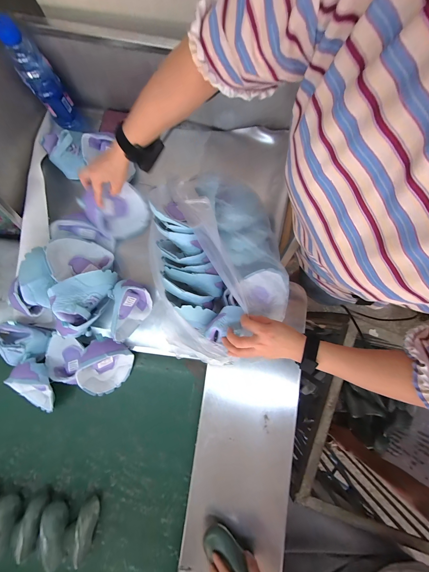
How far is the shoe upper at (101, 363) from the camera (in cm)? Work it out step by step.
Endpoints: (78, 365), (133, 365)
True span ≈ 13.5 cm
Span in pixels = 133 - 78 = 55 px
Focal length ≈ 210 px
Depth = focal length * true span / span in pixels = 210 * 13.5 / 55 = 51.5 cm
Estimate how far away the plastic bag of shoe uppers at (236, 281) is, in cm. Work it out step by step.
Endpoints: (215, 175), (215, 364)
True span ≈ 41.1 cm
Span in pixels = 364 - 175 = 189 px
Depth = focal length * true span / span in pixels = 210 * 41.1 / 189 = 45.7 cm
